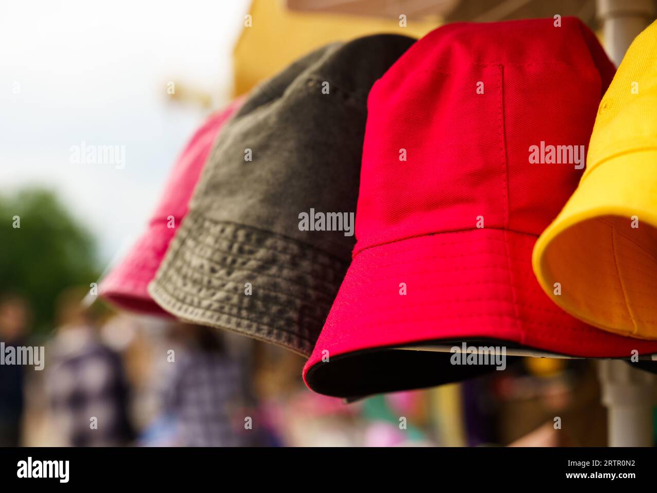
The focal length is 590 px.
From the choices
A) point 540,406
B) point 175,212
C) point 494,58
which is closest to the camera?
point 494,58

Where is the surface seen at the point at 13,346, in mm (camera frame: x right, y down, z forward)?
(-2313, 731, 4354)

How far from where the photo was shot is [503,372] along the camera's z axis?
254cm

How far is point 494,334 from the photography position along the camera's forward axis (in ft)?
1.51

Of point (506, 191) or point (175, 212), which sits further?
point (175, 212)

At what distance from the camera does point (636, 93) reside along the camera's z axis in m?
0.48

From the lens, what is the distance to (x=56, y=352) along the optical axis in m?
4.34

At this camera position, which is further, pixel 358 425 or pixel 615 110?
pixel 358 425

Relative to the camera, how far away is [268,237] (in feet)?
2.18

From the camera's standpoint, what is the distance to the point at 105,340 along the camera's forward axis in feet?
12.0

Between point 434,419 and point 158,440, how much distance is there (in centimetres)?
139

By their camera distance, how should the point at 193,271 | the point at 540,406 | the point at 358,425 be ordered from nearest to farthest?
the point at 193,271 → the point at 540,406 → the point at 358,425

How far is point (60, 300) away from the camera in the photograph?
1817 cm

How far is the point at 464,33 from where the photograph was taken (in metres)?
0.62

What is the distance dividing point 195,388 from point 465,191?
2.66 metres

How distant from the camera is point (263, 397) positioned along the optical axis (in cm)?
482

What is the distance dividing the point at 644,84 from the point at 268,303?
0.40 m

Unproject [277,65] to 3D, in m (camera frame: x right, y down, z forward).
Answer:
(-0.29, -1.03, 3.38)

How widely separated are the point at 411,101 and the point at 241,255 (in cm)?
25

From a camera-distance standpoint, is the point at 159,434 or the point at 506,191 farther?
the point at 159,434

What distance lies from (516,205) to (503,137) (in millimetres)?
71

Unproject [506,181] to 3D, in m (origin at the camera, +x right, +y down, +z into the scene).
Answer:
(0.16, -0.06, 0.53)

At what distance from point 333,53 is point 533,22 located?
0.77 feet
